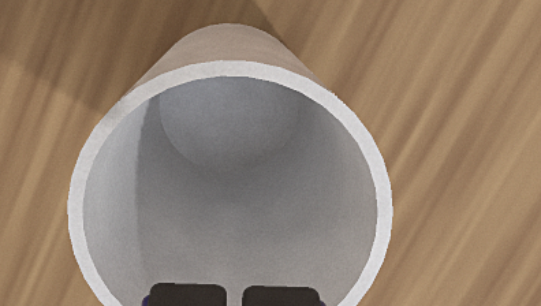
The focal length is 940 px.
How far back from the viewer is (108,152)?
0.661 feet

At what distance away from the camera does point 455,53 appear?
270 mm

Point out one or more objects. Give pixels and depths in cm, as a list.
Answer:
- cup (230,182): 26.8 cm

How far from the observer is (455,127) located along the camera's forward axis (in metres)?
0.277

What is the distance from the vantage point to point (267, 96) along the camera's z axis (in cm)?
26.7

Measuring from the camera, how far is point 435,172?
0.923 feet

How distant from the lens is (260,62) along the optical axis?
18.0 cm

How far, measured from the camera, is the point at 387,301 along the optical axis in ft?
0.965
